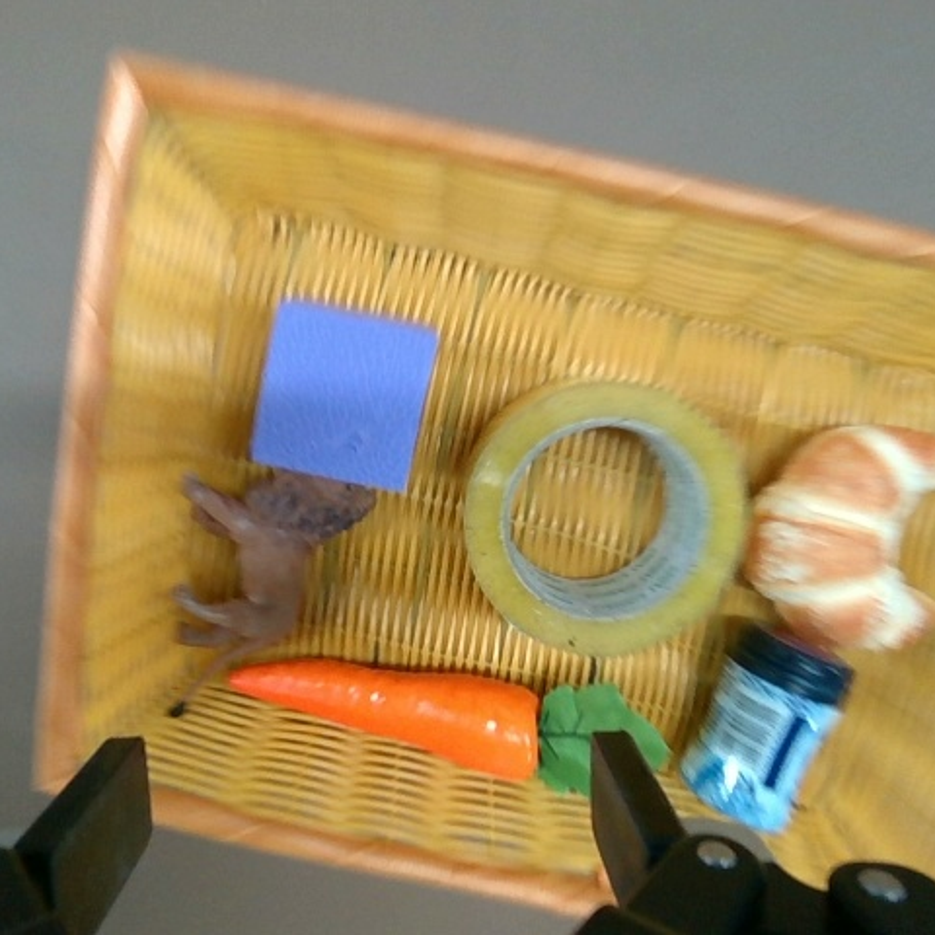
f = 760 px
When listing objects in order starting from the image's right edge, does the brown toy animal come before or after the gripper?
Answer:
after
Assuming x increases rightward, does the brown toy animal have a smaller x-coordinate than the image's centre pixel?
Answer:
yes
